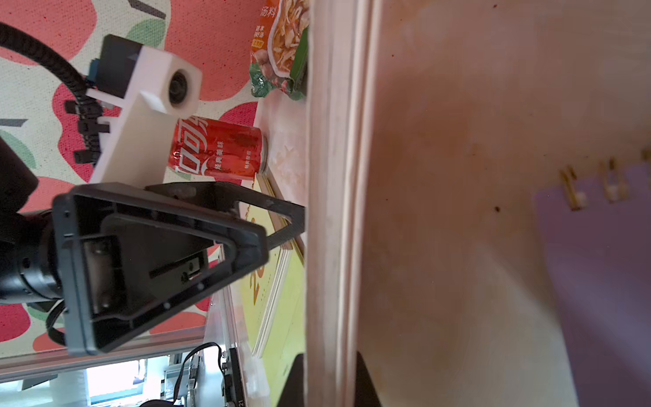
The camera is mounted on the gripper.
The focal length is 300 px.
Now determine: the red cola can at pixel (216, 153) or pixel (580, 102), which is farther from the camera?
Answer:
The red cola can at pixel (216, 153).
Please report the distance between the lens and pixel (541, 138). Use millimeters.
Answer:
102 mm.
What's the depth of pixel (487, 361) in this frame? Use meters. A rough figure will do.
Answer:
0.12 m.
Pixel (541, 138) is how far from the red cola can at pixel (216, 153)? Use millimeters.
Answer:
312 mm.
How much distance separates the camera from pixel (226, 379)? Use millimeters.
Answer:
448 mm.
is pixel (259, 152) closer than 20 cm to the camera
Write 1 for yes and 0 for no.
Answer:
0
